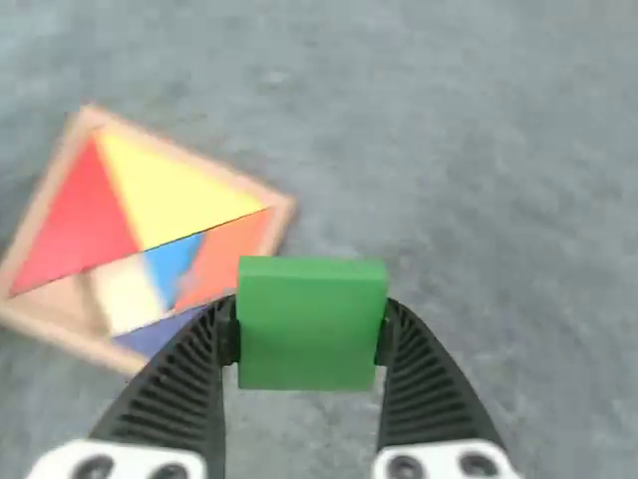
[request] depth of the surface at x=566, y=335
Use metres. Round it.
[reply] 0.28 m
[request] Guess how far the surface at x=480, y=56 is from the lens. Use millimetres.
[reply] 279 mm
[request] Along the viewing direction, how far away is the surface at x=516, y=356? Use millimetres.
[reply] 273 mm
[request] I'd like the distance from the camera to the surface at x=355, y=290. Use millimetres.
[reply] 119 mm
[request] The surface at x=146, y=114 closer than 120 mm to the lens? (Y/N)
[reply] N
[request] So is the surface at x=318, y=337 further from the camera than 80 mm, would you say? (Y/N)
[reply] Y
